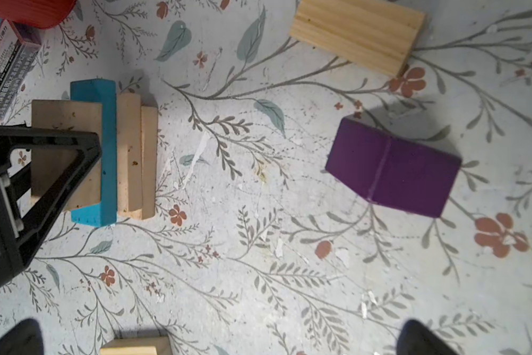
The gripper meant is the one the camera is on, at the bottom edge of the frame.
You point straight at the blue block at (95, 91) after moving 0.08 meters left and 0.01 meters up.
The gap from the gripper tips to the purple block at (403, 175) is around 0.11 meters.
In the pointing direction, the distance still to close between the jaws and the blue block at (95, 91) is 0.16 meters.
